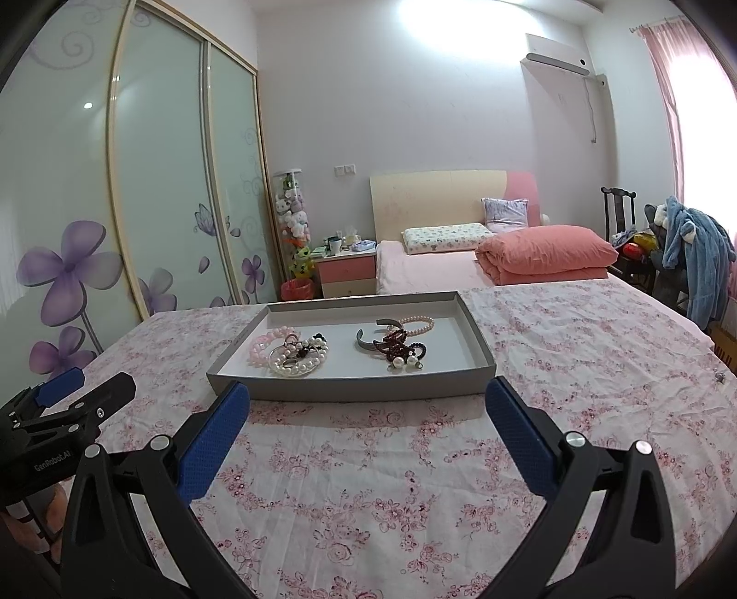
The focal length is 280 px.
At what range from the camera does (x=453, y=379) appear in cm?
26.2

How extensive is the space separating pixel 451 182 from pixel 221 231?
70.14 inches

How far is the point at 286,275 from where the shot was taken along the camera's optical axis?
250.1 cm

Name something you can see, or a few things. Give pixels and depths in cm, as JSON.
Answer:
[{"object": "floral cloth", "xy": [368, 483], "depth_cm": 19.2}]

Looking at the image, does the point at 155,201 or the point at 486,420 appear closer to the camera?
the point at 486,420

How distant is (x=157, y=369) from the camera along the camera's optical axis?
368mm

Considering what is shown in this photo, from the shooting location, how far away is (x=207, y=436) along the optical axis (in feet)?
0.235

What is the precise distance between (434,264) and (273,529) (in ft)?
5.442

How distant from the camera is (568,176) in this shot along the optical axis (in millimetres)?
2053

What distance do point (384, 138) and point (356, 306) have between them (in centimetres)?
212.0

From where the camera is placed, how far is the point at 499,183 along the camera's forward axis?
2.104m

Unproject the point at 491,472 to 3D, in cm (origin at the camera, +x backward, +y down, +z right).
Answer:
(-18.2, 13.8, 9.9)

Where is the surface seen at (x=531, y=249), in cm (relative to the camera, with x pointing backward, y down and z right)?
(-114.8, -23.0, 75.6)

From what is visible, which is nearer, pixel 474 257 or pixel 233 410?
pixel 233 410

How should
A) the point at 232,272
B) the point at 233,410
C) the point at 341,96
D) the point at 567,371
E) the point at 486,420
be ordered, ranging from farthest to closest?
the point at 341,96 > the point at 232,272 > the point at 567,371 > the point at 486,420 > the point at 233,410

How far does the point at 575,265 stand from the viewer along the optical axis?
42.88 inches

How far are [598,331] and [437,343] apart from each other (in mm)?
257

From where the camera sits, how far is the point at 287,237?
223.5cm
